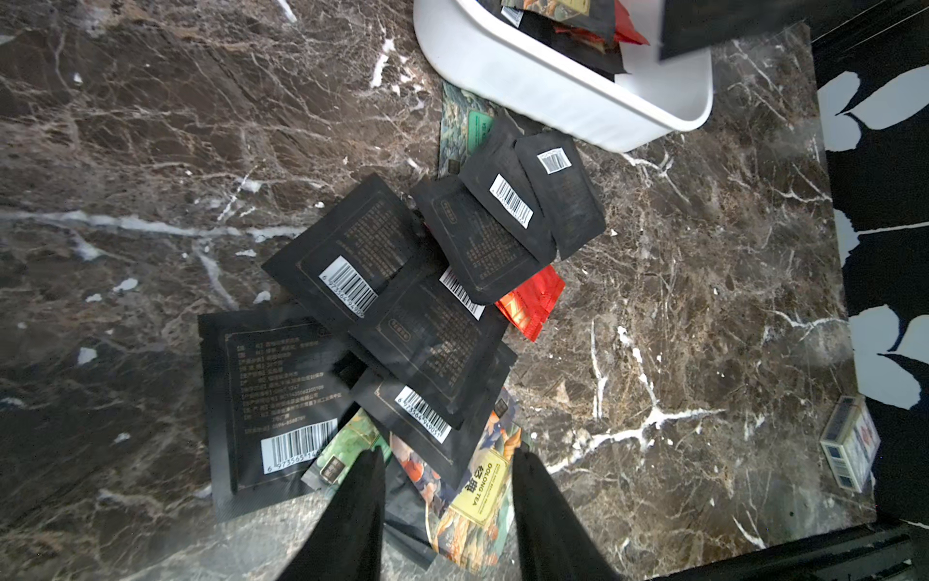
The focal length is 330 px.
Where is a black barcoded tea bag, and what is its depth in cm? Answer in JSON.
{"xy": [549, 156], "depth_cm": 25.1}
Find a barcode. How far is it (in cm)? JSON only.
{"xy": [295, 446], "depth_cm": 16.4}
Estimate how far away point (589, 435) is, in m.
0.246
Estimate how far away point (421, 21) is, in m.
0.205
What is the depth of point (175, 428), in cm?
14.8
